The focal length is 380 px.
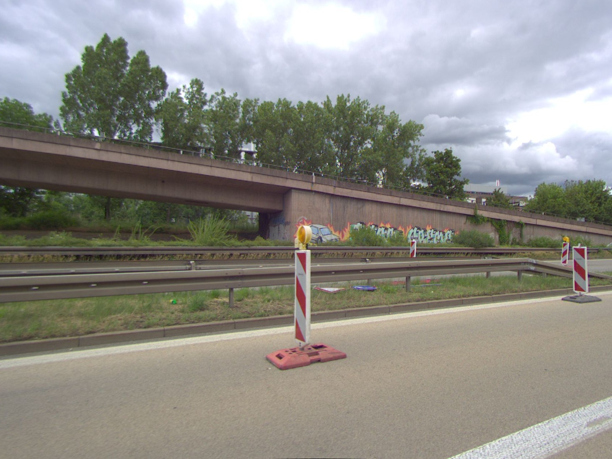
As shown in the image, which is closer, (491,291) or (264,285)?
(264,285)

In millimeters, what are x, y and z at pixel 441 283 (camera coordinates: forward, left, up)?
(9022, -3296, -1252)

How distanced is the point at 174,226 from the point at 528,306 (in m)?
34.2

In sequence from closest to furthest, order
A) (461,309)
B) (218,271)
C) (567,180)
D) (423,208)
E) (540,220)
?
(218,271) → (461,309) → (423,208) → (540,220) → (567,180)

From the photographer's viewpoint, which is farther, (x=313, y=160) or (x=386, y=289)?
(x=313, y=160)

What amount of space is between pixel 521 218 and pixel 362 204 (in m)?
21.6

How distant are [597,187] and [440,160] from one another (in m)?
45.2

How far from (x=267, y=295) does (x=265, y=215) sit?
30519 mm

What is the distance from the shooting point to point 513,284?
9.34 m

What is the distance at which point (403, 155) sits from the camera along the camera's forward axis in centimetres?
5766

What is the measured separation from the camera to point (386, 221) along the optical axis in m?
35.3

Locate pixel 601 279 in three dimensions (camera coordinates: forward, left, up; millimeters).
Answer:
(10961, -8907, -1436)

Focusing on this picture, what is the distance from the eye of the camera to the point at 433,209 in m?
37.7

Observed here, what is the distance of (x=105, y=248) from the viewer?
15114 millimetres

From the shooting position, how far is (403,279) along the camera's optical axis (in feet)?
27.0

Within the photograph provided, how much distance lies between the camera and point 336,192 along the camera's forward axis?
33.2 meters

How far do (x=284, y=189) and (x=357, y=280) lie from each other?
24.6 metres

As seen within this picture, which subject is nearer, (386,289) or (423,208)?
(386,289)

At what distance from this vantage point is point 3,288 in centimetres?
502

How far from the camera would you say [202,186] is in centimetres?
3066

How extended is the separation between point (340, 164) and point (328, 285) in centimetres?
4964

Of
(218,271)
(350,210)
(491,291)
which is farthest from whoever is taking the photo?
(350,210)

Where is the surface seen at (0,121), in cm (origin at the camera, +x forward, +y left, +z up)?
(2787, 2173, 738)
